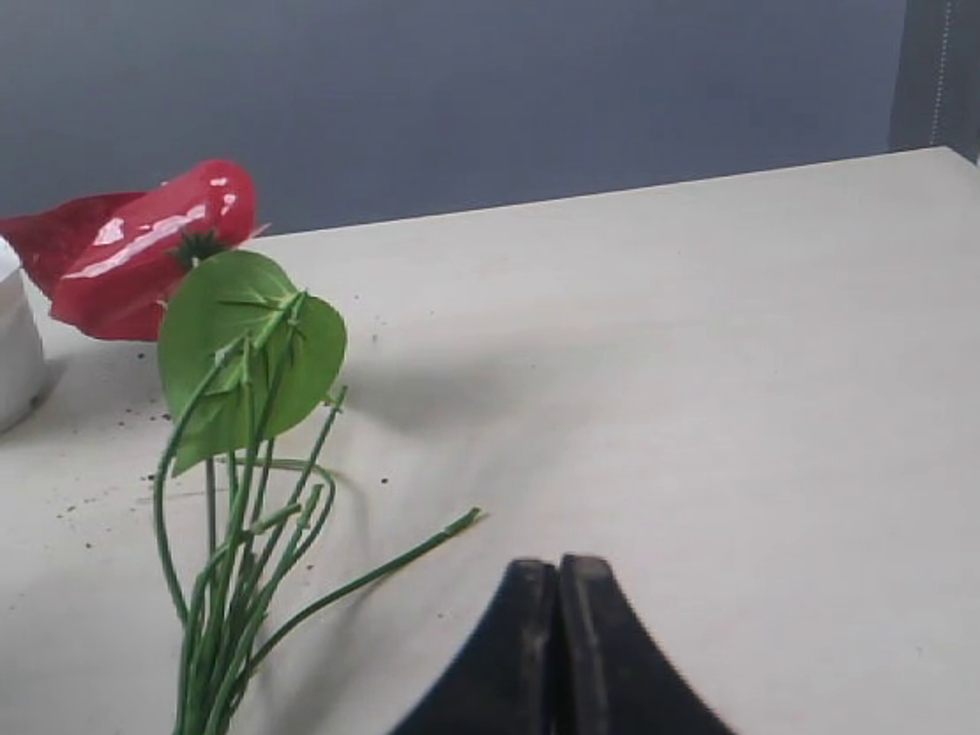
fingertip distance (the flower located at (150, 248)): 38 centimetres.
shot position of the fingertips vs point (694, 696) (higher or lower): Higher.
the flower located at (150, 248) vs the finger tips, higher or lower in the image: Higher.
